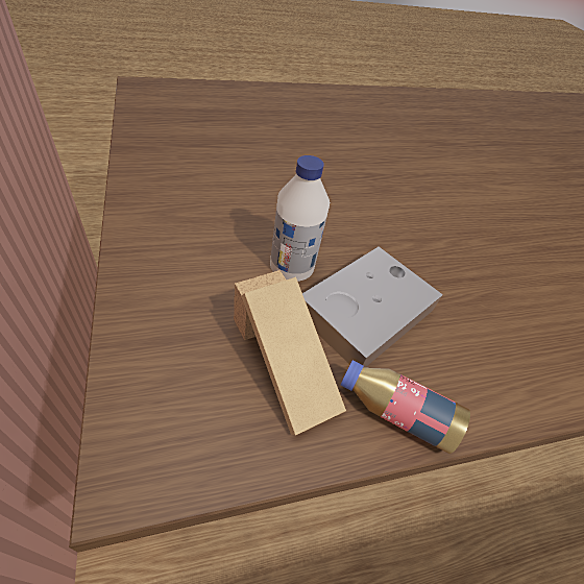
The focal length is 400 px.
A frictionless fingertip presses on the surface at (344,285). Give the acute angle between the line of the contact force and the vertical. 0°
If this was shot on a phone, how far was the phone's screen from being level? 41°
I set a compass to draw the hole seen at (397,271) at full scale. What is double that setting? 2 centimetres
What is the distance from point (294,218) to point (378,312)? 15 centimetres
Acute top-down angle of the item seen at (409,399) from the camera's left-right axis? 28°
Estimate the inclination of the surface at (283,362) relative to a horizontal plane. 29°
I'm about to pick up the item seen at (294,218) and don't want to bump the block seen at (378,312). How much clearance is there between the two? 3 centimetres
